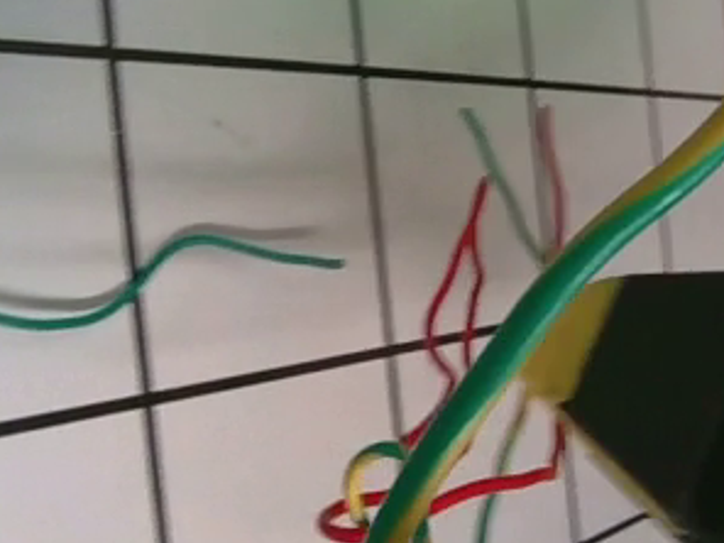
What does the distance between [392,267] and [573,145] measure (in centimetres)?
13.0

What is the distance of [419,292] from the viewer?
1.179ft

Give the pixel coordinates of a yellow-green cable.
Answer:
[715,140]

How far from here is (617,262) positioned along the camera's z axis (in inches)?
17.90

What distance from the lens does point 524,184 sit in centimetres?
40.7

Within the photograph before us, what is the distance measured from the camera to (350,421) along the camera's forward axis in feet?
1.090

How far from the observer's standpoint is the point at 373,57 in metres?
0.349

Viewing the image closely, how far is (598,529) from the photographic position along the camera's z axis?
0.430m

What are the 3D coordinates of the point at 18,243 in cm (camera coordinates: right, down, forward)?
(-9.1, -0.7, 25.4)

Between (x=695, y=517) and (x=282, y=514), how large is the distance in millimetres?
147

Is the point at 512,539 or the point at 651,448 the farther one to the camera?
the point at 512,539

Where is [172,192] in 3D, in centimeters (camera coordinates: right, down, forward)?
(-5.7, -2.4, 28.8)

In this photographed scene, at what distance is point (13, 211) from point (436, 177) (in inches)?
6.63

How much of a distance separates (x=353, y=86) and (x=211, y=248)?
0.278ft

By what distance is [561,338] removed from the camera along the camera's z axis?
0.743 feet

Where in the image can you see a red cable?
[473, 280]

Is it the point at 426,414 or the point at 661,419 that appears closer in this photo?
the point at 661,419

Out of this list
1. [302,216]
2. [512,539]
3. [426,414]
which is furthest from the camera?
[512,539]

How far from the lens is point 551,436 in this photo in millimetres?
410
